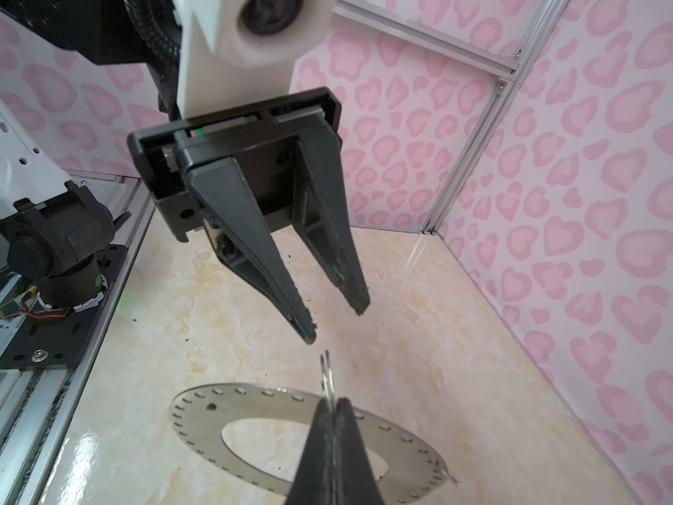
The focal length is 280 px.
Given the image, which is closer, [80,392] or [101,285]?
[80,392]

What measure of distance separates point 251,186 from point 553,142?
2.208 feet

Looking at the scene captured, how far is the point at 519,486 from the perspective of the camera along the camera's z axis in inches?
14.67

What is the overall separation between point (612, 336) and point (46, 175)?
0.802 metres

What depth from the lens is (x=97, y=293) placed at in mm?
378

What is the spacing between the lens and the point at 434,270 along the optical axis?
68.6 centimetres

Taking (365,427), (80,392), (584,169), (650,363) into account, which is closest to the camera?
(365,427)

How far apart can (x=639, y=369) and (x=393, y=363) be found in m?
0.370

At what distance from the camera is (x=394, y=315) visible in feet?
1.755

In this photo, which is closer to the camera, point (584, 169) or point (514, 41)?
point (584, 169)

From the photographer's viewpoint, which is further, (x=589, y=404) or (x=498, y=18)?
(x=498, y=18)

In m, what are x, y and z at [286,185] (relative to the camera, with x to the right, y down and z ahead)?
(-0.028, -0.035, 0.160)

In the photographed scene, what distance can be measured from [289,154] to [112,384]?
0.354 m

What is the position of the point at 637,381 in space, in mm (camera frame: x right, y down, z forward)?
(459, 185, 438)

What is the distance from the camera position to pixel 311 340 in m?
0.117

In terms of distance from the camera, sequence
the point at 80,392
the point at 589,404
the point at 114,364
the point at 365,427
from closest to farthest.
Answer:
the point at 365,427, the point at 80,392, the point at 114,364, the point at 589,404

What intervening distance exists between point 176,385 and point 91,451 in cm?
8.8

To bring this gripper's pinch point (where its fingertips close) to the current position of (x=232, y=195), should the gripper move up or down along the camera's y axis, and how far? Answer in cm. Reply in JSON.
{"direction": "up", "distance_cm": 7.3}

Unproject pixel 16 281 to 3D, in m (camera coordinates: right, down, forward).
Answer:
(-0.429, 0.036, 0.370)

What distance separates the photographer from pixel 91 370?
0.329 metres

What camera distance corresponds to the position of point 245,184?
119 mm

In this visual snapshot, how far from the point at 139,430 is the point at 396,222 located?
0.734 meters

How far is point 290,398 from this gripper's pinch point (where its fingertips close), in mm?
16

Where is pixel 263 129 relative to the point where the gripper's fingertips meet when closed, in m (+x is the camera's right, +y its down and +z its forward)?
(-0.031, -0.104, 0.036)

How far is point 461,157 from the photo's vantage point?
0.761 m

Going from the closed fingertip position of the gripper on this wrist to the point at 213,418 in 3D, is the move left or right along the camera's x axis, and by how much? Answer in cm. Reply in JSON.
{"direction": "left", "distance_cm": 4.8}

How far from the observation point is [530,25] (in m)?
0.612
